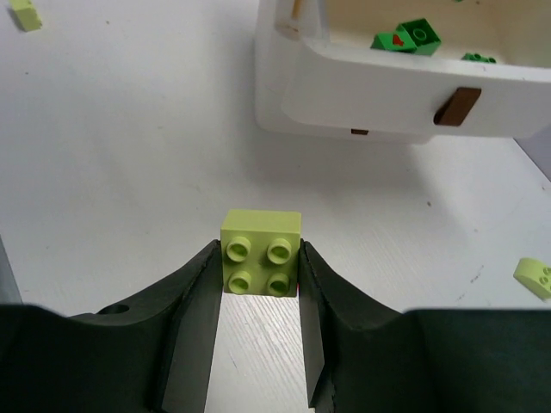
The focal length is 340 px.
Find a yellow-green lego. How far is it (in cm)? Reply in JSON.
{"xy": [259, 240], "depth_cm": 13.1}
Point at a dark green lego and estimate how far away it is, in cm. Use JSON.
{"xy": [424, 34], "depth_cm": 31.2}
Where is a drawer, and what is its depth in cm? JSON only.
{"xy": [345, 83], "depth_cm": 24.7}
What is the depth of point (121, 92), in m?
0.45
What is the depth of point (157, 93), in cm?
45.7
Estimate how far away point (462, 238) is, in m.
0.45
